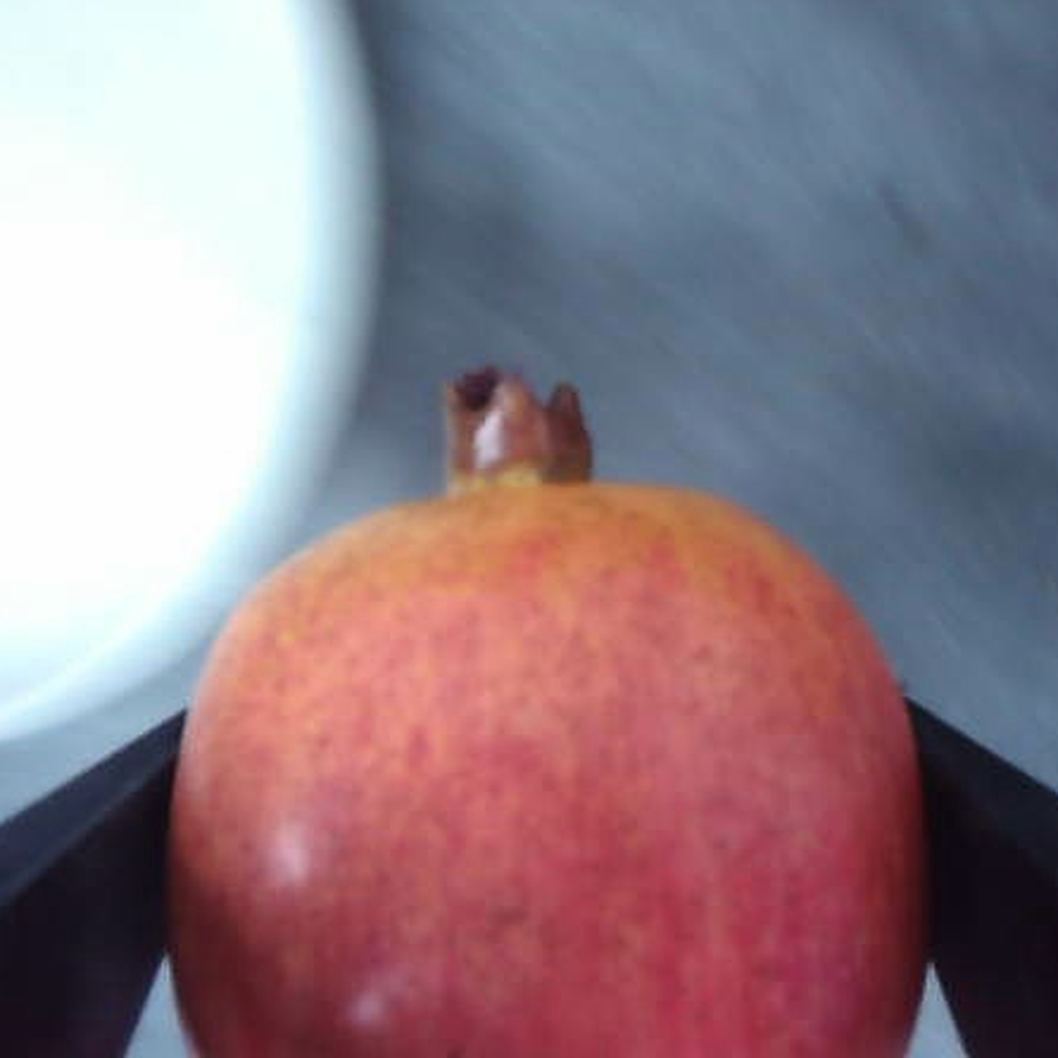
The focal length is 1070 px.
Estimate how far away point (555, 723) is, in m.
0.085
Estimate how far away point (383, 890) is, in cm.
8.1
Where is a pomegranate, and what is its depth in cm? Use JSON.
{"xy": [548, 778], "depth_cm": 8.3}
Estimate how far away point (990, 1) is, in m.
0.175
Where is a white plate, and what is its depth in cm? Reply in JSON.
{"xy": [72, 167], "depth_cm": 19.8}
